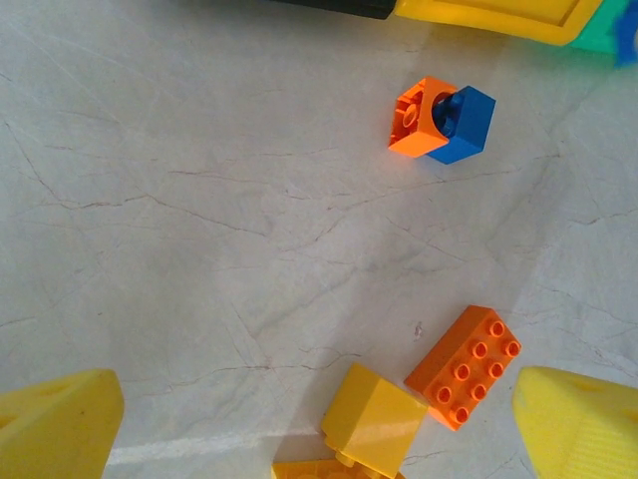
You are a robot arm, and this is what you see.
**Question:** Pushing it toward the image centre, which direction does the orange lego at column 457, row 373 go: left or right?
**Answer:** left

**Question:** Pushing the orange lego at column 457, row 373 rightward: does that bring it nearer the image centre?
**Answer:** no

